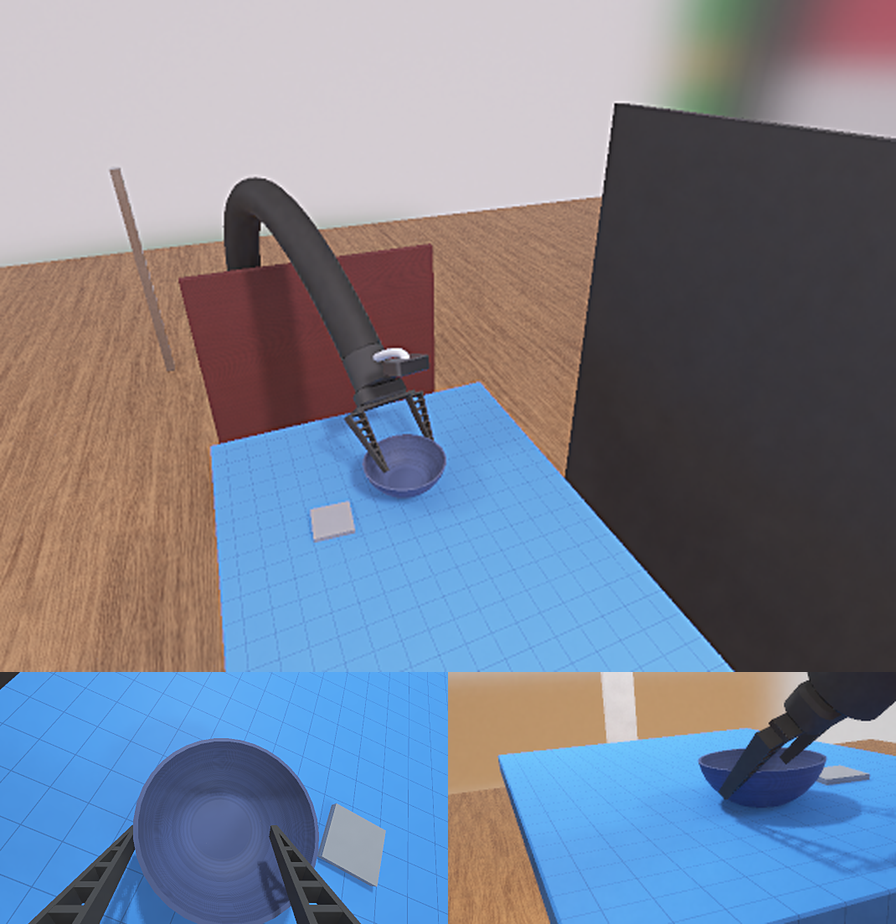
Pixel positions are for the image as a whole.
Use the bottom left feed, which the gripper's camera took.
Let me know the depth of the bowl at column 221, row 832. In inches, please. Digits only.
7.1

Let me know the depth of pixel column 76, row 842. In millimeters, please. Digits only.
156

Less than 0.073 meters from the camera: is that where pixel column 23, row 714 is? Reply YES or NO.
NO

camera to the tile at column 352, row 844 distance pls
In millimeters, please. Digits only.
200

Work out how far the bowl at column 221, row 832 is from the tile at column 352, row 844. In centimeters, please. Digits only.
13.1

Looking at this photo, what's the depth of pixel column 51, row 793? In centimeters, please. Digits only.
16.2

